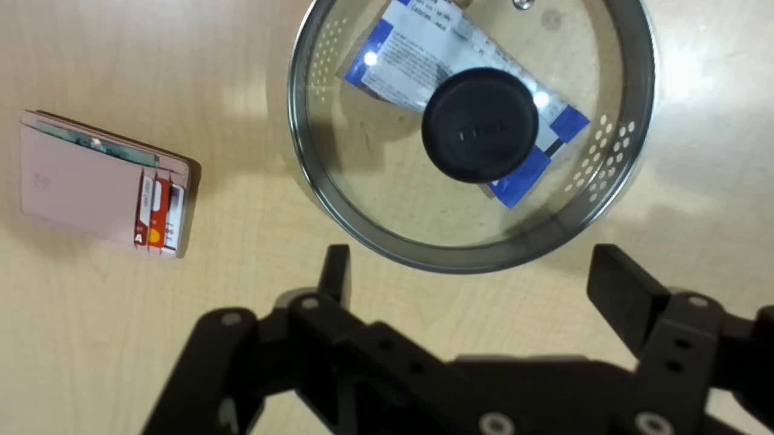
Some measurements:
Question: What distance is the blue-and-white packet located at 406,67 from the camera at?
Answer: 25.5 centimeters

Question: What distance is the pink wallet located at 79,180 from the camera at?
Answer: 29.6 centimeters

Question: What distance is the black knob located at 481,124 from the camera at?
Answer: 20.3 centimeters

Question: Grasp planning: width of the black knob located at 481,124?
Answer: 5.3 centimeters

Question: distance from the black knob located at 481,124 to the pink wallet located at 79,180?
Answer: 26.6 centimeters

